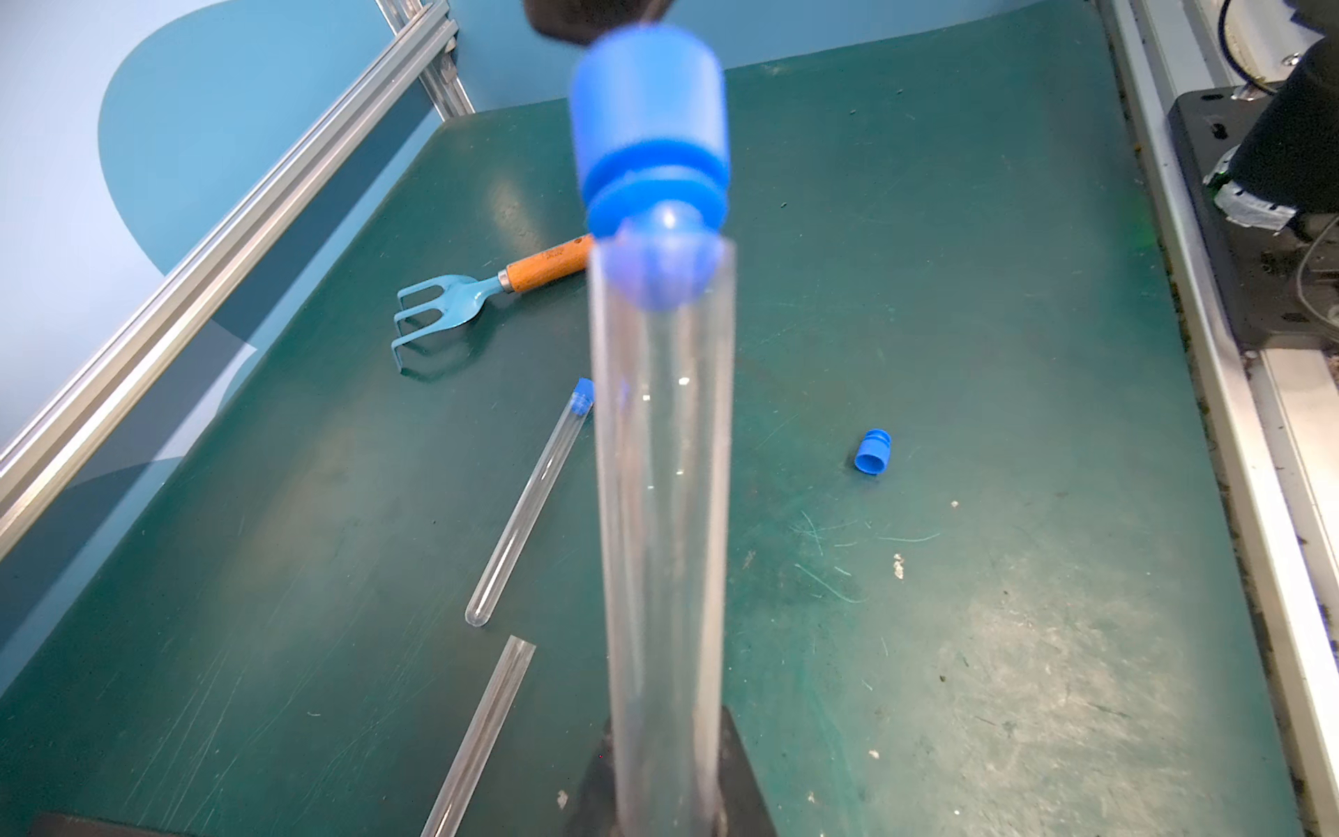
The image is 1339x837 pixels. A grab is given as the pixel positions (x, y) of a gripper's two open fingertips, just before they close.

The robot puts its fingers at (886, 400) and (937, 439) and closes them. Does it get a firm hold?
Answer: No

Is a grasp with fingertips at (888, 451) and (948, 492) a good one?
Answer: No

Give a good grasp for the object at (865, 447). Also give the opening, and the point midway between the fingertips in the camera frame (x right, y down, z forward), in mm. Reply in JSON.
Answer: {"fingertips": [[838, 442], [911, 467]], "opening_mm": 37, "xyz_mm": [113, 0, 249]}

